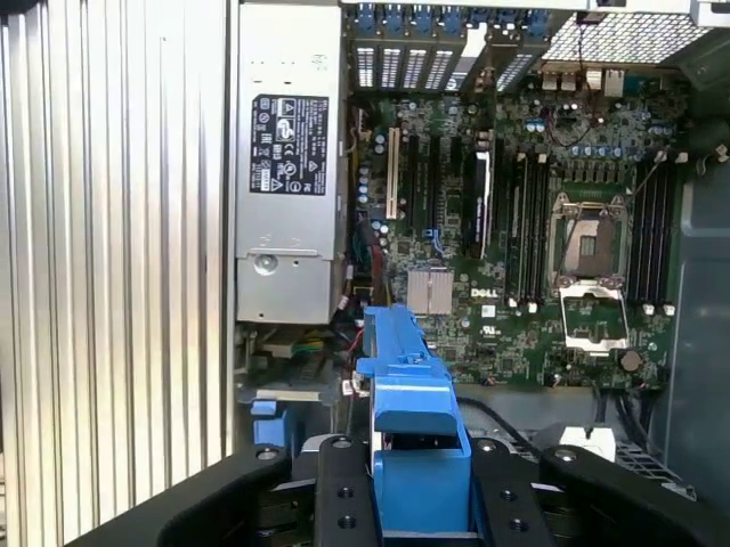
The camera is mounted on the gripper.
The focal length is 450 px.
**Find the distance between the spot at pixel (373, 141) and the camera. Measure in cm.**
44.1 cm.

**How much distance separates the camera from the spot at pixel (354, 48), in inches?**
13.6 in.

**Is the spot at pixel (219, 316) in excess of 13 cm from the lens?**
Yes.

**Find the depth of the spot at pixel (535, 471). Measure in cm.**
10.5 cm.

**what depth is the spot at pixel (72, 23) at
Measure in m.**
0.454 m.

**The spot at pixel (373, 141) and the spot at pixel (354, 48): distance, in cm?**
10.6 cm.

